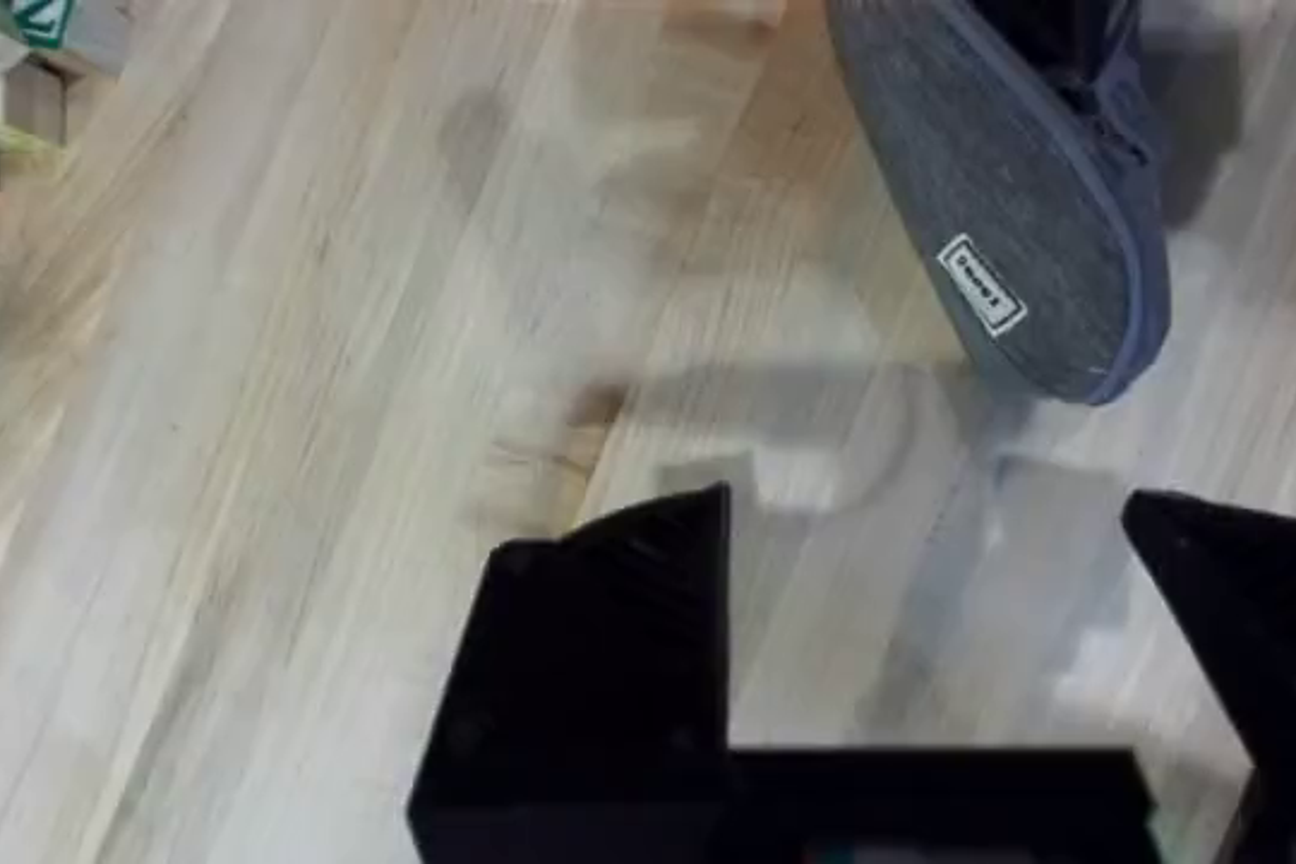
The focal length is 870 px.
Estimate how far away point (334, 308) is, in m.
0.375
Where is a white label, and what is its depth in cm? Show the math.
Position in the image: (997, 308)
Endpoints: (945, 245), (1012, 327)
Size in the image = √((1012 - 945)² + (327 - 245)²) = 106 px
True size ≈ 3.8 cm
Depth = focal length · true size / size in the image = 870 · 3.8 / 106 = 31.2 cm
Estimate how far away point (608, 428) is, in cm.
36.5
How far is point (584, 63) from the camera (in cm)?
36.9
